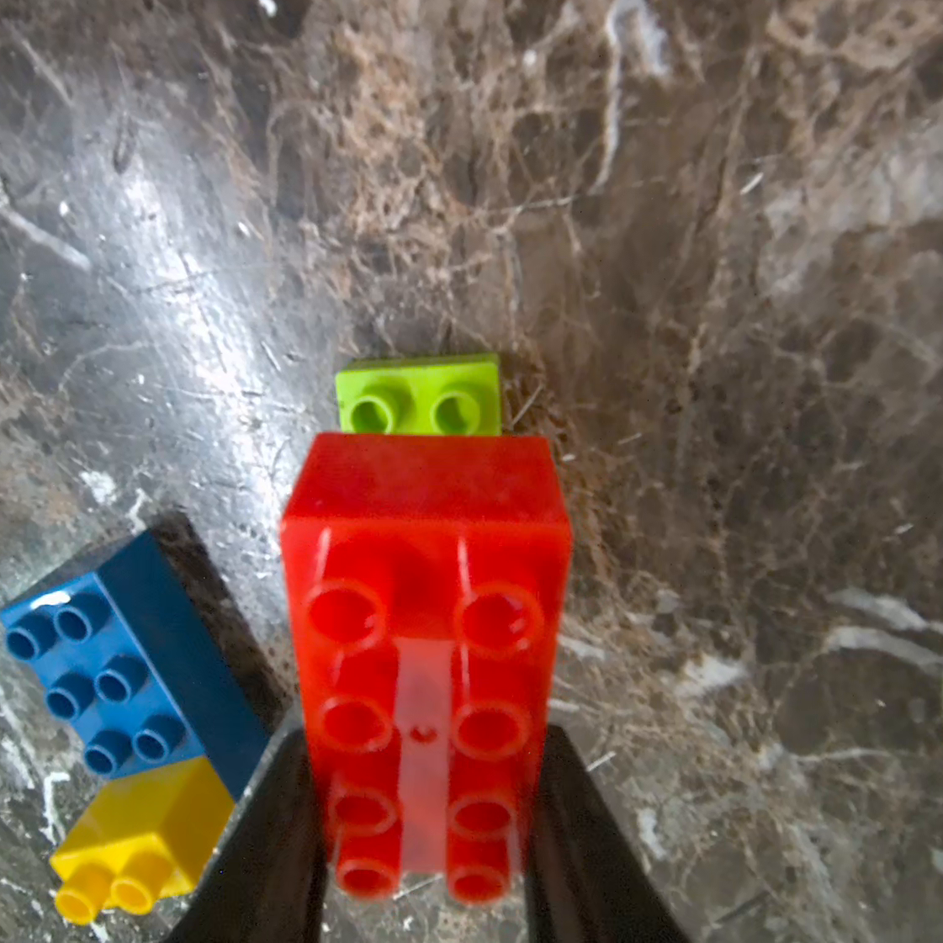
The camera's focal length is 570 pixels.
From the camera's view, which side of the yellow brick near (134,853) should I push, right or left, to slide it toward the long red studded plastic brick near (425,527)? left
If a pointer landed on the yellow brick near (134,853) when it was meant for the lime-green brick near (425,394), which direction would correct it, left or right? right
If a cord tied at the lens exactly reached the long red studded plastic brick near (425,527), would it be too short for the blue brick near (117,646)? yes
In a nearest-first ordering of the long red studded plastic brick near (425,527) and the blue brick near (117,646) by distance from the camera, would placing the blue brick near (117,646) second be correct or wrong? correct
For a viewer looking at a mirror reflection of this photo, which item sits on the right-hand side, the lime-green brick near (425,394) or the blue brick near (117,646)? the blue brick
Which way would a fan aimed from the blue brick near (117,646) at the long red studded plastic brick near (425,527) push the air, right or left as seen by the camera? right
